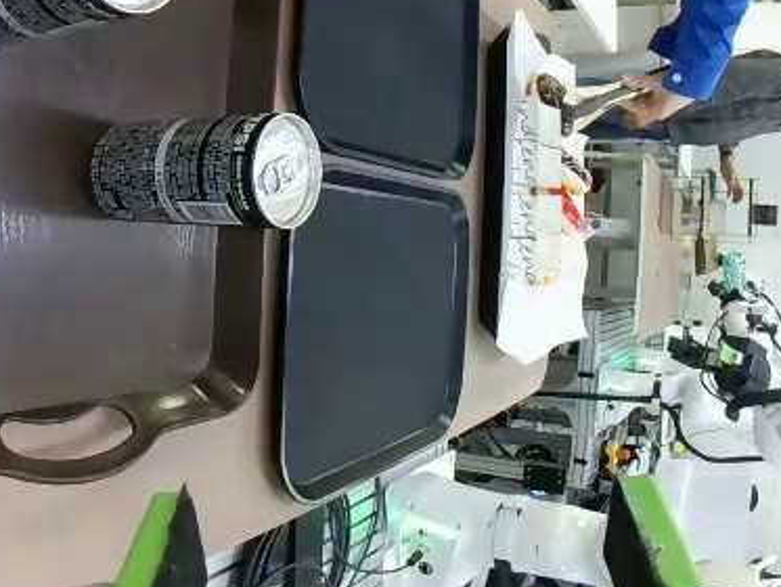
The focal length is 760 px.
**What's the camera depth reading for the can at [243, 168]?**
Looks like 0.313 metres.

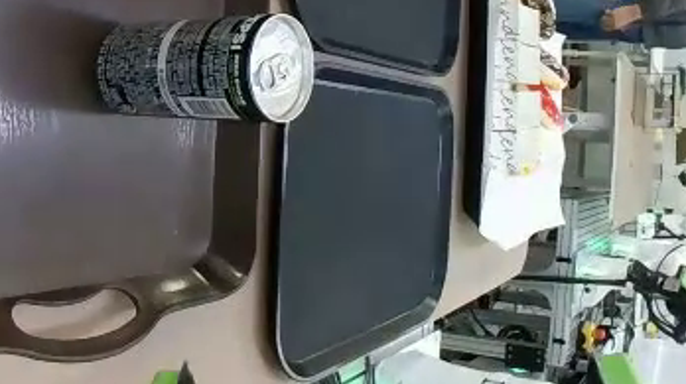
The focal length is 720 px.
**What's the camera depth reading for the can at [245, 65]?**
Looks like 0.313 metres.

